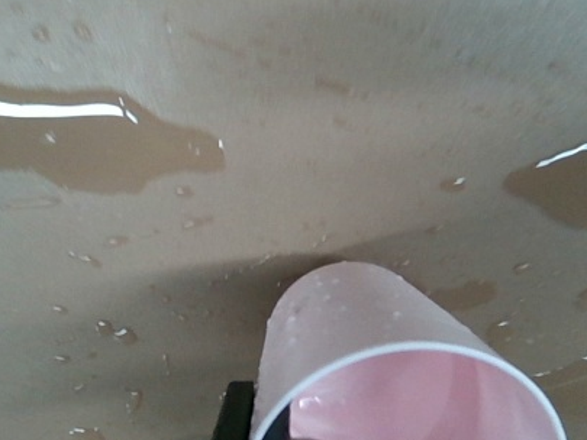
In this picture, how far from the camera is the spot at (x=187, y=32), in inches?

Looks like 7.5 inches.

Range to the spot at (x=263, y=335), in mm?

221 millimetres from the camera.

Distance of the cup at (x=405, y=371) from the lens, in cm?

21.7 centimetres or so.

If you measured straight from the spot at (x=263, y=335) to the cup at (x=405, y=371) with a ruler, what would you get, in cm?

approx 5.7 centimetres

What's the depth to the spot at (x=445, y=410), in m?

Looks like 0.197 metres.

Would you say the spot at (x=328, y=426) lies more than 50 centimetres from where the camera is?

No.

